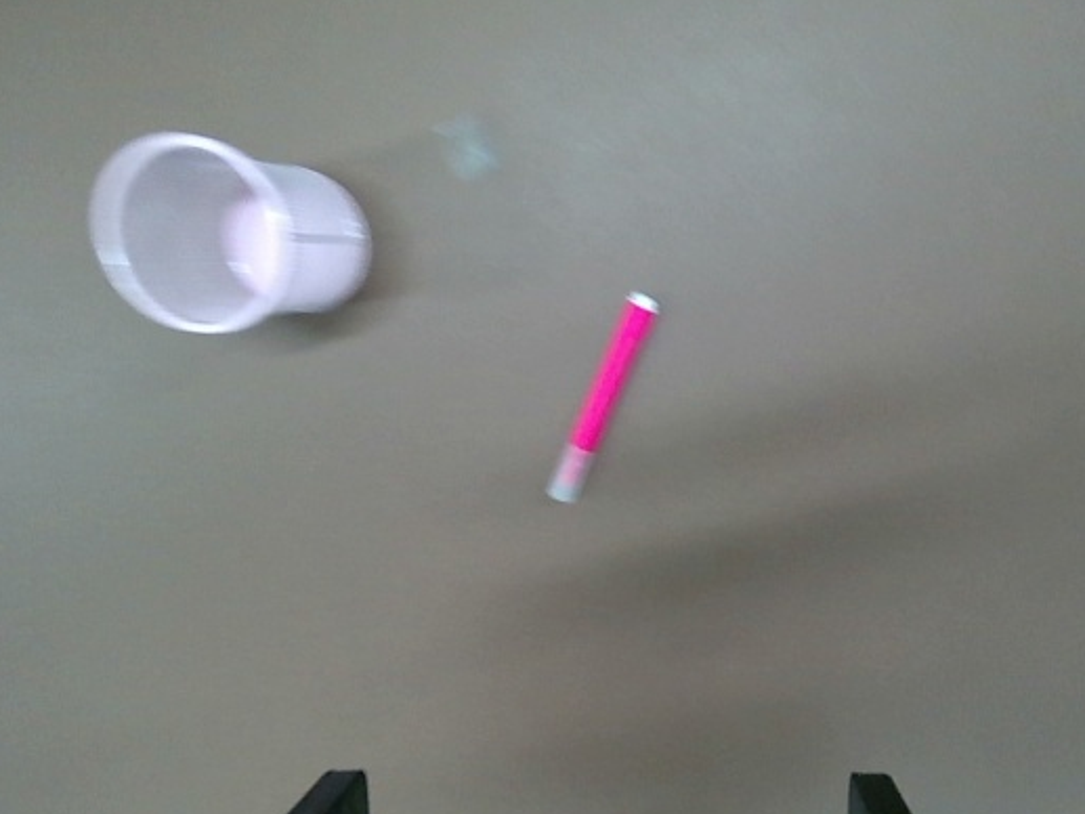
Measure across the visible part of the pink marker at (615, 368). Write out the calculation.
True size ≈ 13.4 cm
Opposite edges: (560, 500), (647, 295)
Apparent size = √((647 - 560)² + (500 - 295)²) = 223 px
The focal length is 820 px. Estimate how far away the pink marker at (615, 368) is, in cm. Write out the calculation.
Depth = focal length · true size / apparent size = 820 · 13.4 / 223 = 49.3 cm
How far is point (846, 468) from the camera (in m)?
0.49
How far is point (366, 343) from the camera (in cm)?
48.3
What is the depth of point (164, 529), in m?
0.52
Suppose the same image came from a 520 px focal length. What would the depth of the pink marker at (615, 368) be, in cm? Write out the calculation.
Depth = focal length · true size / apparent size = 520 · 13.4 / 223 = 31.2 cm
